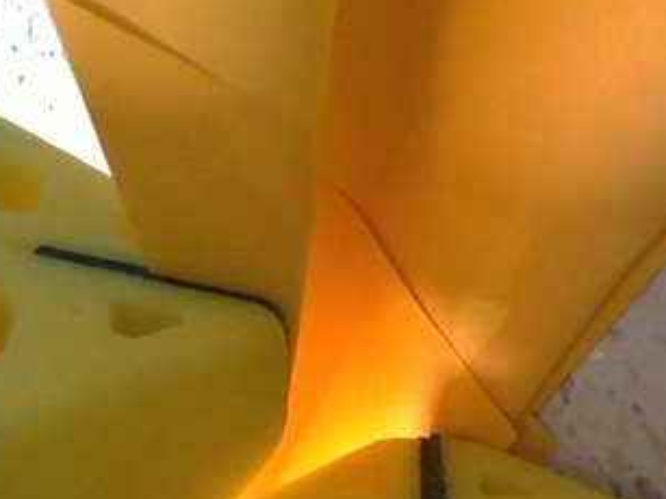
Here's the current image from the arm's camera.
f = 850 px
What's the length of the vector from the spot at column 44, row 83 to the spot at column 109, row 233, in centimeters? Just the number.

11.9

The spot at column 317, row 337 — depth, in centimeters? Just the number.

10.3

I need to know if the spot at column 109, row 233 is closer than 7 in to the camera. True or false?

true

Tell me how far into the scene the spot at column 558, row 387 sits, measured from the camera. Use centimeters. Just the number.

8.4

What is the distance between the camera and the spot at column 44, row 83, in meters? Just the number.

0.183

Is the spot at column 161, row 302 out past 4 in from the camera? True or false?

false

